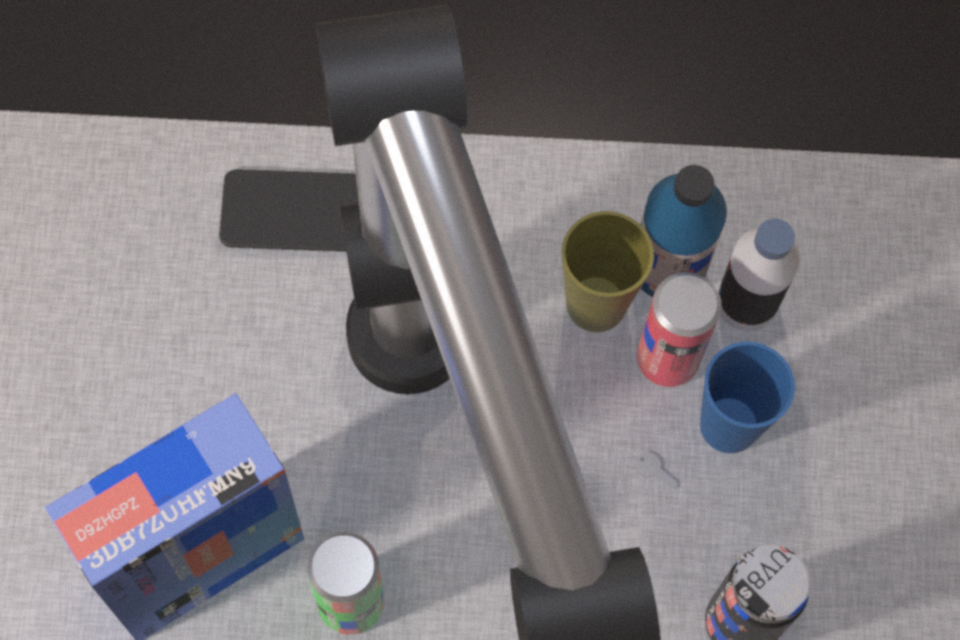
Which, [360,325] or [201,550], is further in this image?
[360,325]

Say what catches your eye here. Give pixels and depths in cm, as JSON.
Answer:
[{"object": "can", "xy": [346, 582], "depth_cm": 136.5}, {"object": "cup", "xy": [604, 267], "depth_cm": 157.3}]

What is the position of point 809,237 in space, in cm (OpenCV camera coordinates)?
(28.4, -7.1, 161.3)

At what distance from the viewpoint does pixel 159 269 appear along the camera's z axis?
5.217 ft

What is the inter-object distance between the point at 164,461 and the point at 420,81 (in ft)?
1.13

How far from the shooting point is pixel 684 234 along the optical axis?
1.47 metres

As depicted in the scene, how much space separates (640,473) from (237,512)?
36.4 centimetres

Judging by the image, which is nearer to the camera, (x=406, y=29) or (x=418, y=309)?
(x=406, y=29)

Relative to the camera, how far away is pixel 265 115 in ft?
7.95

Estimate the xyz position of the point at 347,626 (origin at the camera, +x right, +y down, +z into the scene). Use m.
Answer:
(-0.103, 0.237, 1.448)

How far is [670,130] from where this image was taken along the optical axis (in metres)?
2.43

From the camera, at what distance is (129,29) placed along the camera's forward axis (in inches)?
96.90

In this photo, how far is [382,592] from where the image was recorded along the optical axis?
144.9 centimetres

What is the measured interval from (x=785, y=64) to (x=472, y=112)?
41.9 cm

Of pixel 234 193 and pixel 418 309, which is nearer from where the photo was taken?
pixel 418 309

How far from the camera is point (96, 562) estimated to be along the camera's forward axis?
1286mm

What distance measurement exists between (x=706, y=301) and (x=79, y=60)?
1260mm

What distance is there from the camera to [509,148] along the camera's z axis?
5.368 ft
